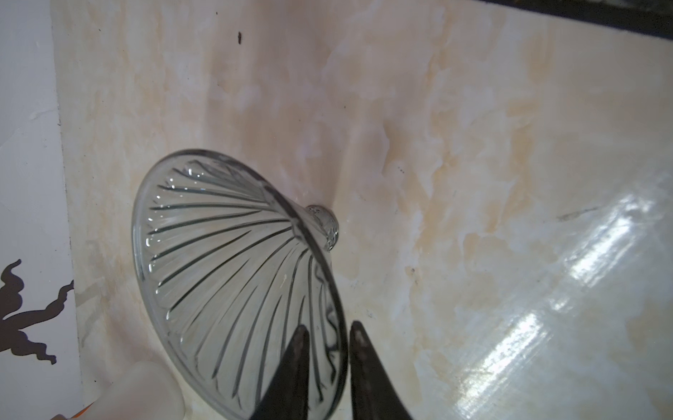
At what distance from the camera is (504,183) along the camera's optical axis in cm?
11.6

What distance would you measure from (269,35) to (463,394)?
0.239 metres

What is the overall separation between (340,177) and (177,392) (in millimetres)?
360

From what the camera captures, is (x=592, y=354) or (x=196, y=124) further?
(x=196, y=124)

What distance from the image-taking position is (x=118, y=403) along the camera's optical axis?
28.3cm

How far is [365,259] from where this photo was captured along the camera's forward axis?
0.157 meters

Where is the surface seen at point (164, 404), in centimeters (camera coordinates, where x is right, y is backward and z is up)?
(-21.4, -30.3, -22.6)

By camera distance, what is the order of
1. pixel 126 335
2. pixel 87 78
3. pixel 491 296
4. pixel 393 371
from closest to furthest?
1. pixel 491 296
2. pixel 393 371
3. pixel 87 78
4. pixel 126 335

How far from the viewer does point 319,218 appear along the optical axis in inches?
6.31

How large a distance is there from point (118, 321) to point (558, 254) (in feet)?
1.666

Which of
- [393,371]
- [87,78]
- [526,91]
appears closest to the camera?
[526,91]

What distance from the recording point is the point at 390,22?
4.70 inches

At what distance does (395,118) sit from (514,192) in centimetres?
6.6

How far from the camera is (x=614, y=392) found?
11.9 centimetres

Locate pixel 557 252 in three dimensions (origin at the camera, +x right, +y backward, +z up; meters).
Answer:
(0.101, -0.115, -0.018)

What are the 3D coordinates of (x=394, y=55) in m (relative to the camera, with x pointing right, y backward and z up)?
(0.030, -0.122, 0.075)

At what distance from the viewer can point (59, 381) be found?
20.16 inches

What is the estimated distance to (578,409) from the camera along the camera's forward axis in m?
0.127

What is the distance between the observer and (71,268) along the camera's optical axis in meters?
0.428

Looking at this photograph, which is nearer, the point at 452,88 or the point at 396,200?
the point at 452,88

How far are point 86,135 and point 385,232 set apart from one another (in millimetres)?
369

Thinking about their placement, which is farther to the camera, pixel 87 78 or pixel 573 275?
pixel 87 78

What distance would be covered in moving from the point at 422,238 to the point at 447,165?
0.130ft
